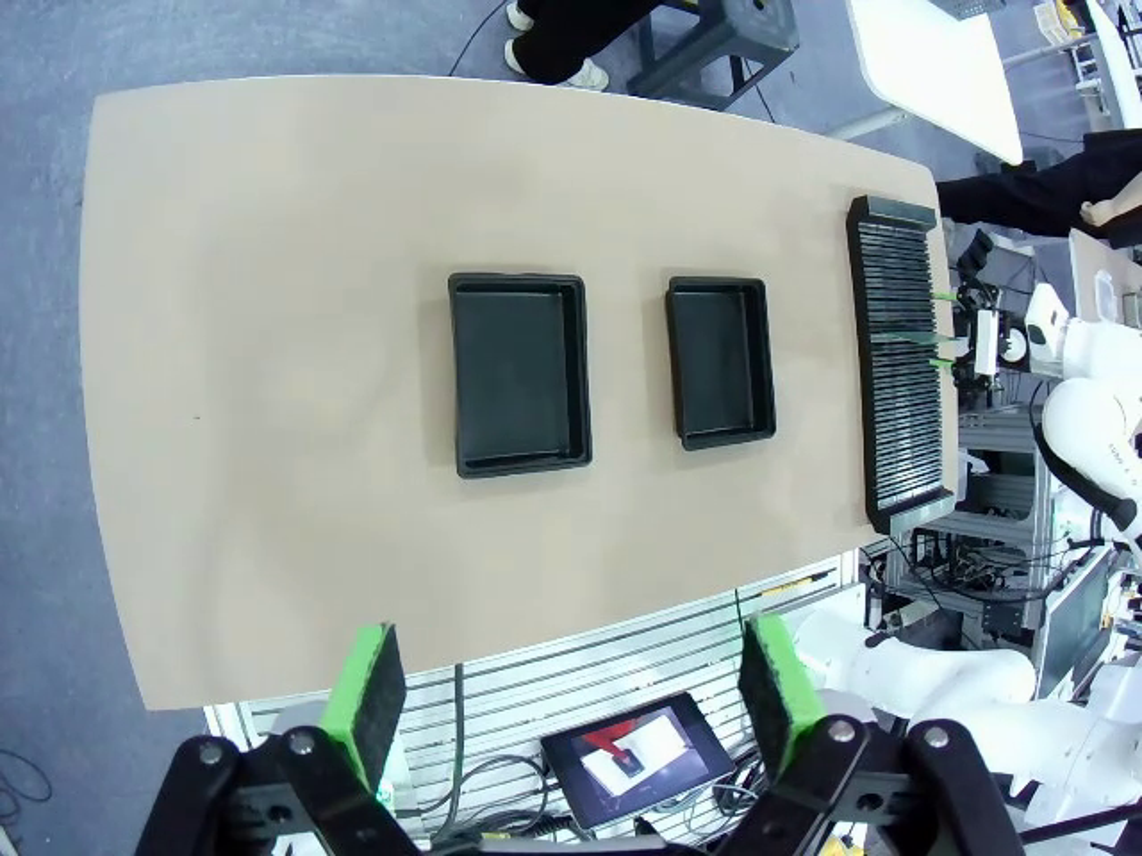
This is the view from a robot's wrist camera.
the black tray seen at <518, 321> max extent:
189 millimetres
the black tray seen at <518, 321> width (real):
128 millimetres
